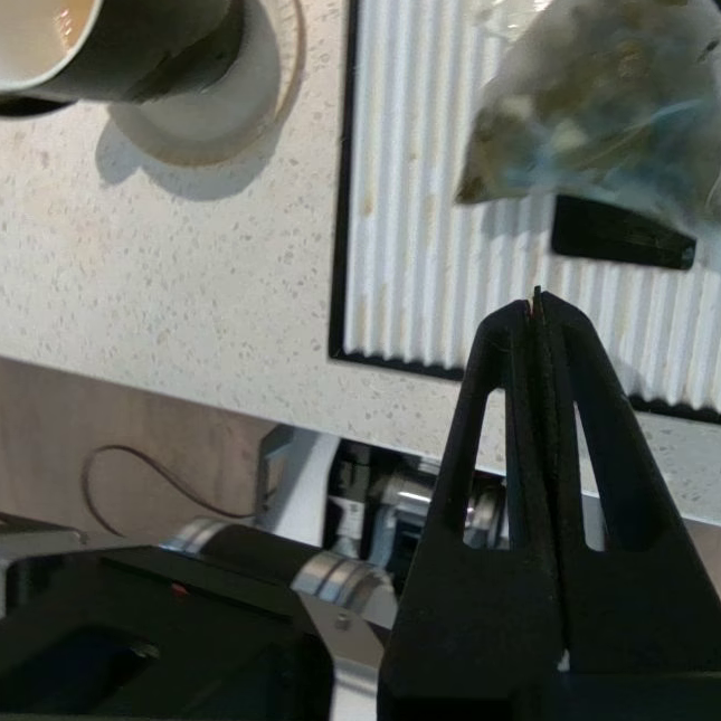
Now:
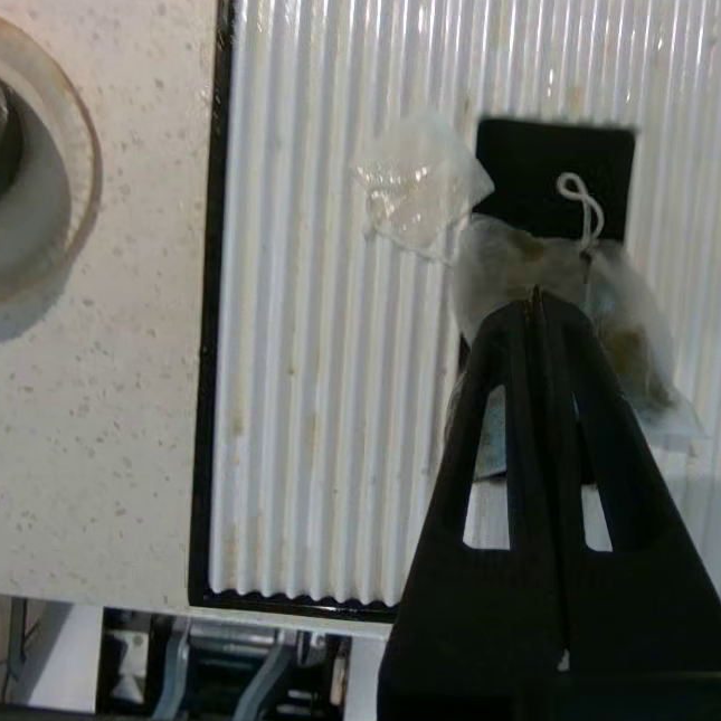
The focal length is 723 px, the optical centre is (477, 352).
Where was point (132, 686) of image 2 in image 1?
[348, 546]
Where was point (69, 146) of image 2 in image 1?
[280, 20]
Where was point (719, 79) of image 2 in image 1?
out of view
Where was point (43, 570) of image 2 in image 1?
[257, 392]
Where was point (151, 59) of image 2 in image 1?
out of view
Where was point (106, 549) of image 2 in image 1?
[305, 378]
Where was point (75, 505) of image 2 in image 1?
[282, 339]
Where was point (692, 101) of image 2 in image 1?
out of view
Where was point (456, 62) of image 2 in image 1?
out of view
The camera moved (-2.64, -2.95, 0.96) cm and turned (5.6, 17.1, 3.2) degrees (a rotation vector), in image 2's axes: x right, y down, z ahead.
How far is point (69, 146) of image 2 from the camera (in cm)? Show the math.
Match in image 1: (280, 20)
Lens distortion: small
Without the rotation = (280, 20) rotated by (-5.6, -17.1, -3.2) degrees = (15, 81)
Parallax in y = 81 - 146 = -65 px
Pixels from centre = 81 - 352 = -271 px
Depth = (focal length * move down - pixels from centre * move ahead) / parallax = (723 * (-2.95) - (-271) * 0.96) / (-65) = (-2132.85 - (-260.16)) / (-65) = -1872.69 / (-65) = 28.8 cm
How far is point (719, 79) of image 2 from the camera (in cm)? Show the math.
Match in image 1: out of view, so can't triangulate
Depth by eye ≈ 25.6 cm
